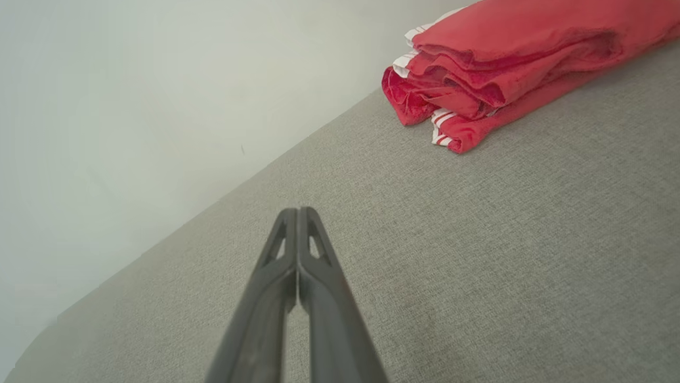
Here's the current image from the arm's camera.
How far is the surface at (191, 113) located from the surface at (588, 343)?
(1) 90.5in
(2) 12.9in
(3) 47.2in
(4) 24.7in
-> (4) 24.7in
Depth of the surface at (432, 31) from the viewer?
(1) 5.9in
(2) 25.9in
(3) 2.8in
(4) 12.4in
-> (4) 12.4in
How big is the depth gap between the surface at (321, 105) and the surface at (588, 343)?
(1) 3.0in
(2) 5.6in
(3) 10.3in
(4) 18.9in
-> (4) 18.9in
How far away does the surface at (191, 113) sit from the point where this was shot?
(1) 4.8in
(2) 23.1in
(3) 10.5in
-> (2) 23.1in
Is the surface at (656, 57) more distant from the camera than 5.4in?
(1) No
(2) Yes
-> (2) Yes
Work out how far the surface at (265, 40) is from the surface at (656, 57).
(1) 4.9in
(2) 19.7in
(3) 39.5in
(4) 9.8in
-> (2) 19.7in
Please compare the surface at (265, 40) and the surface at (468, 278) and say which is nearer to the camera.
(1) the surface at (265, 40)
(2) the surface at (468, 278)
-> (2) the surface at (468, 278)
